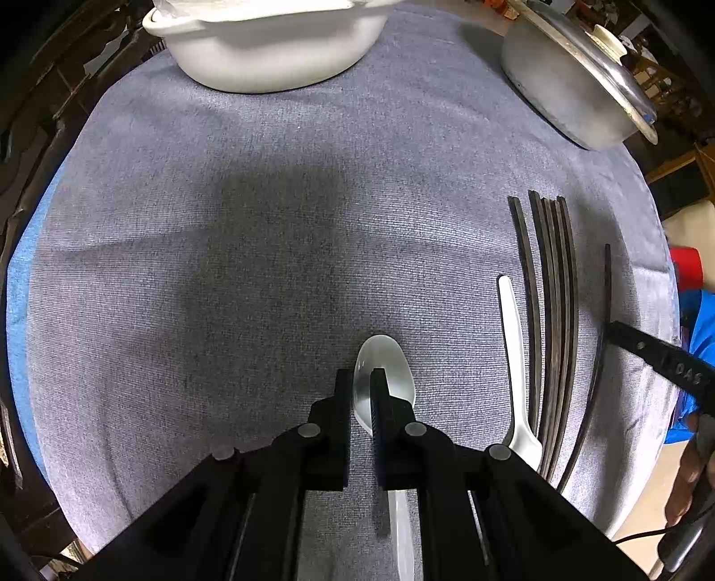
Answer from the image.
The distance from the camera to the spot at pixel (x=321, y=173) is 5.4 in.
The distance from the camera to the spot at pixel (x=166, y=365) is 4.5 in.
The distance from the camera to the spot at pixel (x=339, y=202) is 5.4 in.
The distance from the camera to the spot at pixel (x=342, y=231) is 5.3 in.
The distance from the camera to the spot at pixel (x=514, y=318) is 5.7 in.
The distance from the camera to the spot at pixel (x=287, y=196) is 5.2 in.
